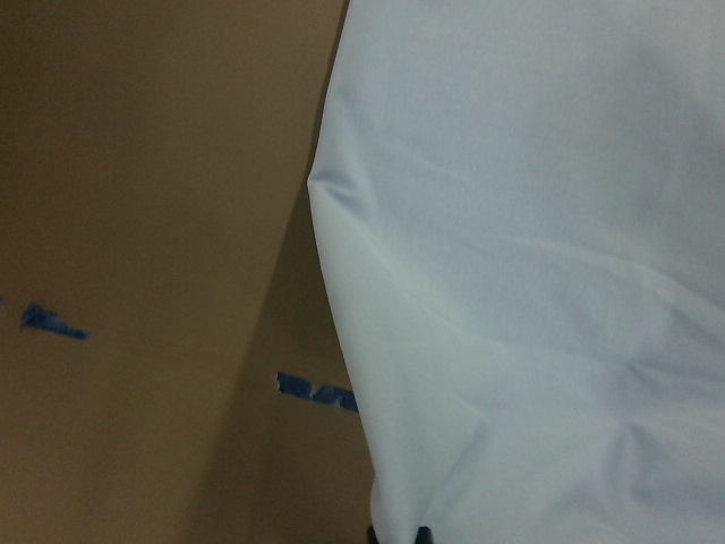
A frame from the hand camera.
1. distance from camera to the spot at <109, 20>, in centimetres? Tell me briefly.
About 26.9 centimeters from the camera.
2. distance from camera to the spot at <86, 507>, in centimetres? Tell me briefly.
About 27.3 centimeters from the camera.
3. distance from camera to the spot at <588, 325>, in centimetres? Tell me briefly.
About 27.1 centimeters from the camera.
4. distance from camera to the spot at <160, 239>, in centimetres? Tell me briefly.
About 27.3 centimeters from the camera.
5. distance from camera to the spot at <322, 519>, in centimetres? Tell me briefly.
About 28.2 centimeters from the camera.
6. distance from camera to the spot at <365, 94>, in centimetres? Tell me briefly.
About 27.9 centimeters from the camera.
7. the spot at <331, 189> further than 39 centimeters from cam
No
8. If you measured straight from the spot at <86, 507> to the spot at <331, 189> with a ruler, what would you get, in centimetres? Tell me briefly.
It's about 20.9 centimeters.
